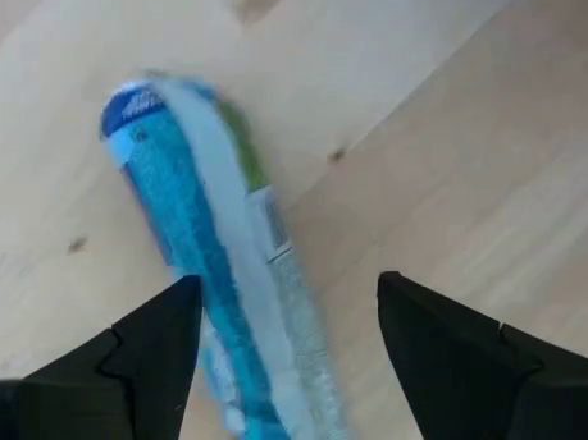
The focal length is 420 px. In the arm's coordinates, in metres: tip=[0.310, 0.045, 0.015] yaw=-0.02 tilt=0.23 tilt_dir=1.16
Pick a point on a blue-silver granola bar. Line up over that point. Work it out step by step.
Blue-silver granola bar: at (206, 235)
Where the gripper would land: (286, 286)
Gap right in the image ~ -0.021 m
Gap up in the image ~ 0.014 m
Image right, in the arm's axes = (cos(yaw), sin(yaw)) = (cos(-0.02), sin(-0.02)) = (1.000, -0.020)
Image up, in the arm's axes = (-sin(yaw), cos(yaw)) = (0.020, 1.000)
Move = gap right * image right + gap up * image up = -0.021 * (1.000, -0.020) + 0.014 * (0.020, 1.000) = (-0.021, 0.014) m
Target = tip + move = (0.310, 0.045) + (-0.021, 0.014) = (0.289, 0.059) m
Distance to move = sqrt((-0.021)**2 + 0.014**2) = 0.025 m
Lined up already (within 0.02 m)? 0.025 >= 0.02, so no
